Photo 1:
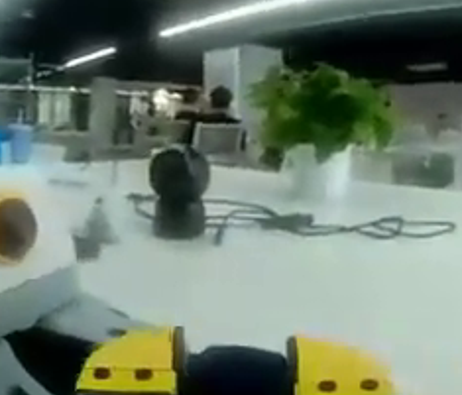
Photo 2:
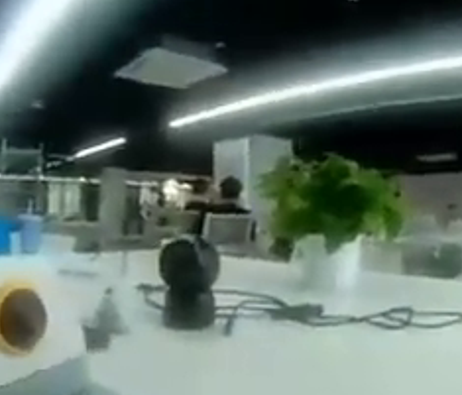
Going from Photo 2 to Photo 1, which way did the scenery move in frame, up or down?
Up

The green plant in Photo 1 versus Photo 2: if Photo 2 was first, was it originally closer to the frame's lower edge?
Yes

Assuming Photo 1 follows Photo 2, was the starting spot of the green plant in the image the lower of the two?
Yes

